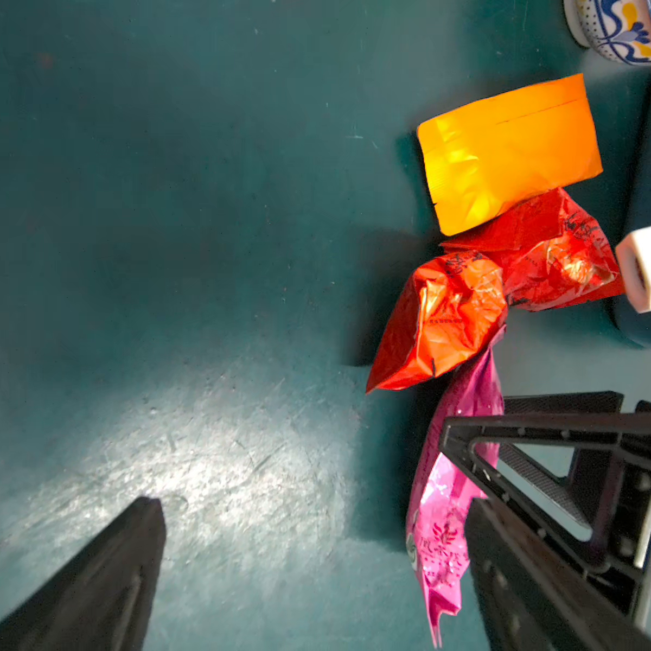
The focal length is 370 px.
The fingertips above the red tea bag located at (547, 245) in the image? no
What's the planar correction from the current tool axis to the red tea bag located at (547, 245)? right: 4.3 inches / up: 1.5 inches
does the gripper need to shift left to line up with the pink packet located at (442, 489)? no
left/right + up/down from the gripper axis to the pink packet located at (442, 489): right: 2.3 inches / down: 2.2 inches
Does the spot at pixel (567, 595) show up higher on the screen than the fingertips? no
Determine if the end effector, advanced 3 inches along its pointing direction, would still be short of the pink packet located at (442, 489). no
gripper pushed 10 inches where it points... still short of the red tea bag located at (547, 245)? no
